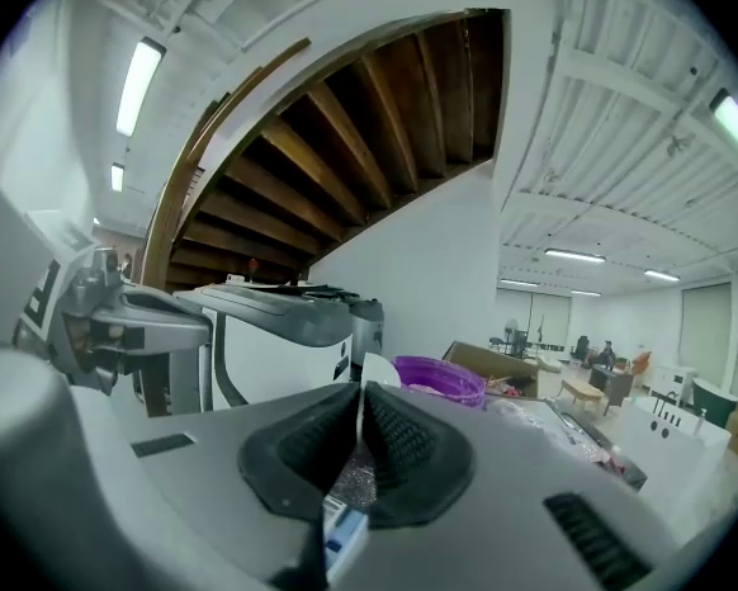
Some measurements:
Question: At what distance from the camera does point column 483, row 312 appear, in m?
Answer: About 1.493 meters.

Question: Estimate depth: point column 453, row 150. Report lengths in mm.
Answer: About 1259 millimeters.

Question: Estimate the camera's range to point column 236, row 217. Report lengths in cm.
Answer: About 104.5 centimeters.

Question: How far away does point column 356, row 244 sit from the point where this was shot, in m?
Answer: About 1.791 meters.

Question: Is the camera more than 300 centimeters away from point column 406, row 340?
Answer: No.

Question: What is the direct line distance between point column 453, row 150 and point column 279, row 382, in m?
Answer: About 1.870 meters.

